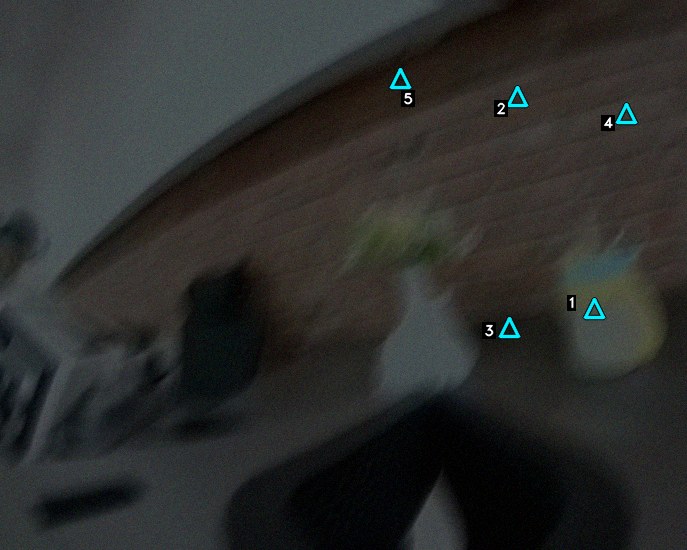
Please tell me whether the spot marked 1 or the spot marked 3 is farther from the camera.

The spot marked 3

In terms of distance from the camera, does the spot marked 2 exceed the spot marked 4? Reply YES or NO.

YES

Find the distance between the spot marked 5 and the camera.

Approx. 71 centimeters

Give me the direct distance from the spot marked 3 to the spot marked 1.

Approx. 30 centimeters

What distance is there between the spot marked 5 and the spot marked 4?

Approx. 52 centimeters

